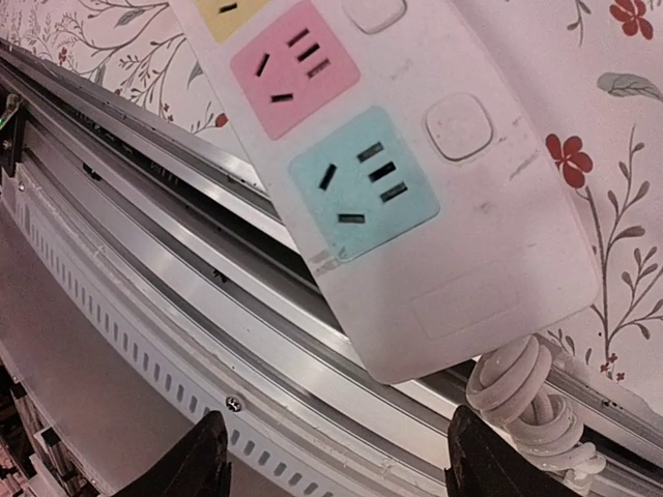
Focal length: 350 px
Input: i need the depth for the spot at 344,392
Output: 149 millimeters
Input: Looking at this photo, what's the depth of the spot at 36,218?
Output: 232 millimeters
Input: Guess how far the spot at 479,465 is from the lens.
Output: 69 millimeters
Input: Is the spot at 206,390 farther from the camera than the spot at 292,129? Return a boolean.
Output: true
Input: distance camera the spot at 291,19
Output: 91 millimeters
Input: Can you estimate how far the spot at 206,390 is from the spot at 102,237?
Output: 119 millimeters
Input: How far does the camera sit from the spot at 102,237?
Output: 197 millimeters
